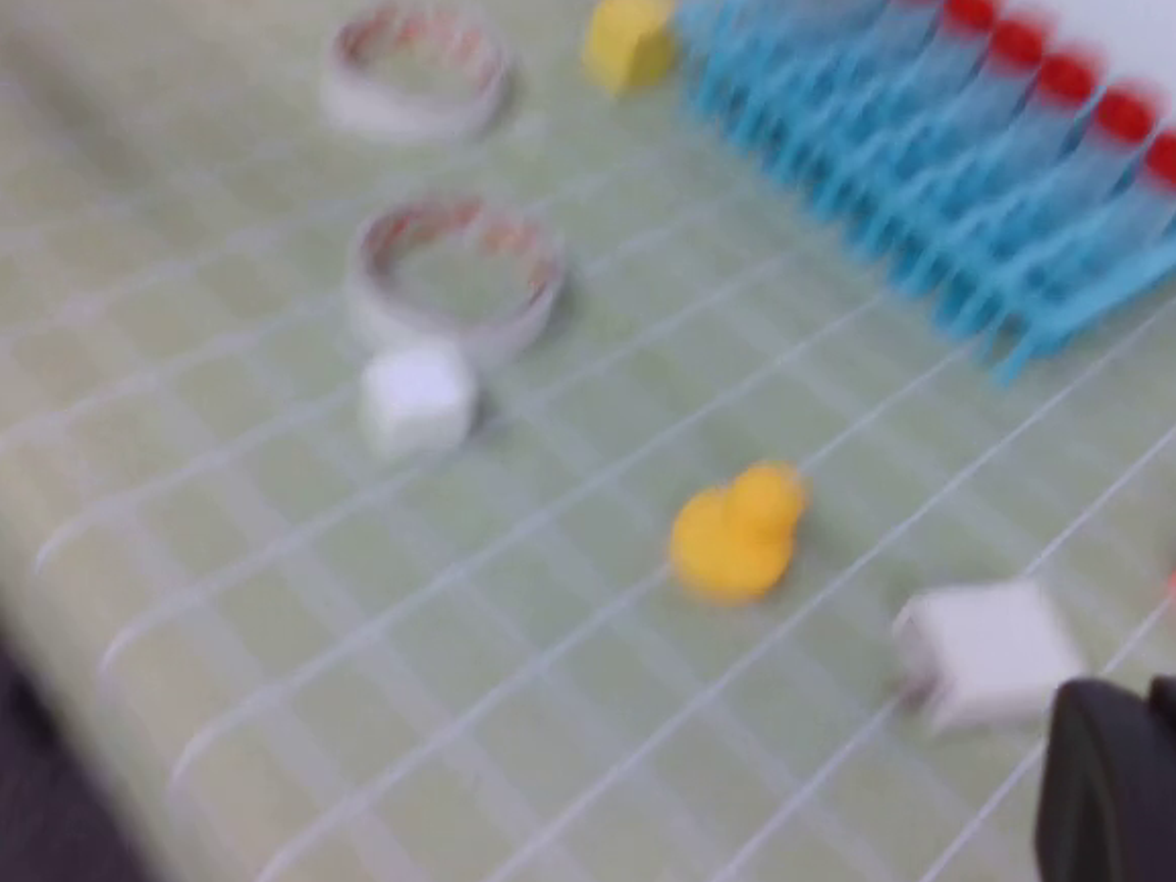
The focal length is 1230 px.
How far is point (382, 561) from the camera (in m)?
0.458
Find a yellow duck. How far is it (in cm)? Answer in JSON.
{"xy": [736, 536], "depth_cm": 46.6}
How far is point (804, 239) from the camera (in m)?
0.633
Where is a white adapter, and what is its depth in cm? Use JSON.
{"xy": [987, 652], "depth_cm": 45.1}
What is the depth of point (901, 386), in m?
0.578
